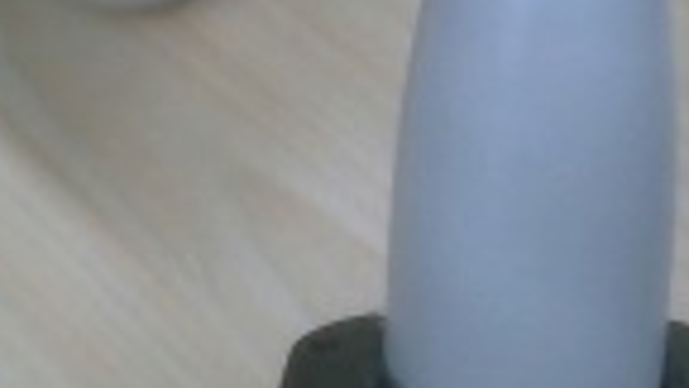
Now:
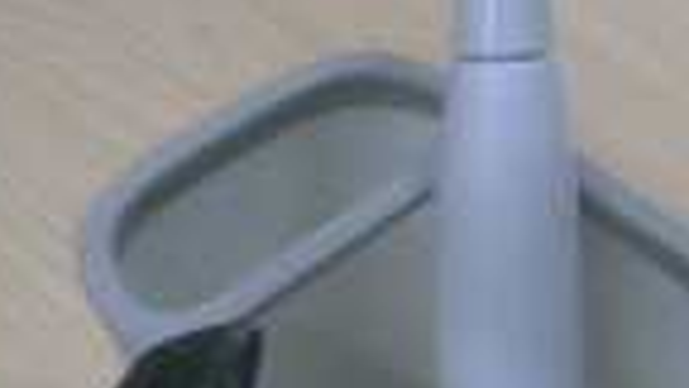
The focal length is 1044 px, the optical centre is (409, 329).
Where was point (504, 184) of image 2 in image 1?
moved
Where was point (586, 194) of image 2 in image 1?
moved
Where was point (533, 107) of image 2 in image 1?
moved
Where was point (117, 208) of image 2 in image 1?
out of view
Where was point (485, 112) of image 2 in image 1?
moved
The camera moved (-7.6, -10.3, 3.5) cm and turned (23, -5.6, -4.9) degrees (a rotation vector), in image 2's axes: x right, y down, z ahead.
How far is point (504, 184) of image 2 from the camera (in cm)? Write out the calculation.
Same point in image 1: it moved, so can't triangulate
Depth by eye ≈ 15.8 cm
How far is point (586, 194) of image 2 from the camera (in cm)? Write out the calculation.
Same point in image 1: it moved, so can't triangulate
Depth by eye ≈ 17.1 cm
